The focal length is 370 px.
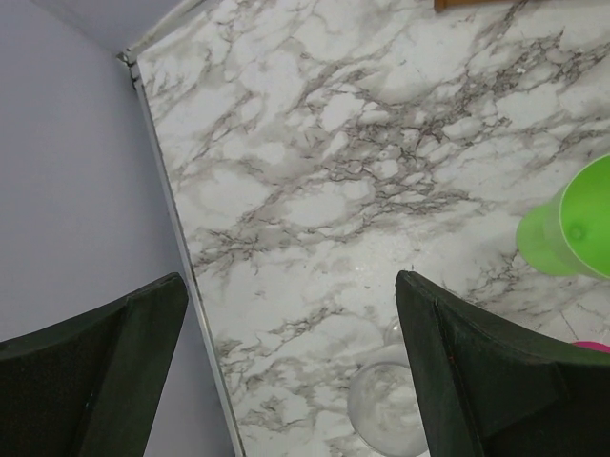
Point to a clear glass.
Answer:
[386,411]

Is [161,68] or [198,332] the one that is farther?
[161,68]

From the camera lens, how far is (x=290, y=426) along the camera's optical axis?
0.445m

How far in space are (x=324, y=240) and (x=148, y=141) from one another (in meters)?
0.363

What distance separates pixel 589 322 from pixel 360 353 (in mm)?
227

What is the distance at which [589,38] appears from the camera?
37.8 cm

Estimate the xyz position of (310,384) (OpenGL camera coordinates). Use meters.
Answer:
(0.002, -0.179, -0.442)

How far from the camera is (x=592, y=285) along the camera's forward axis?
1.169 feet

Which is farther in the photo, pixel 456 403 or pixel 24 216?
pixel 24 216

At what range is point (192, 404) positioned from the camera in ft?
1.533

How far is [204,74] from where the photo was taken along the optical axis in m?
0.541

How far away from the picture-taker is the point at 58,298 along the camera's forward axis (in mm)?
375

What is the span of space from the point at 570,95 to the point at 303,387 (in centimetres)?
43.1

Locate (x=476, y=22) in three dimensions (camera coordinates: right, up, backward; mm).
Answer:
(189, 239, -417)

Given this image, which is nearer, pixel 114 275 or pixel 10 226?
pixel 10 226

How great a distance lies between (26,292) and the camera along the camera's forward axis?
0.349m

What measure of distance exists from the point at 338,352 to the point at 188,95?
418mm

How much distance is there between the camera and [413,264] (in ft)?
1.361
